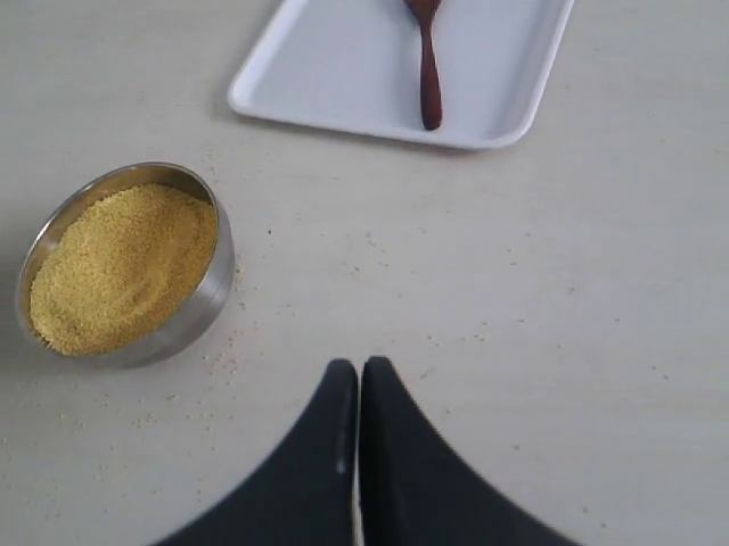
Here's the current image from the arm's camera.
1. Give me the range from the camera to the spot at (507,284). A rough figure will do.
about 35 cm
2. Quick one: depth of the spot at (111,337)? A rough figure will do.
about 34 cm
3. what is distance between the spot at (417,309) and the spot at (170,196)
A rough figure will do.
about 19 cm
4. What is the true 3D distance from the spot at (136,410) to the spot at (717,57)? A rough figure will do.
about 46 cm
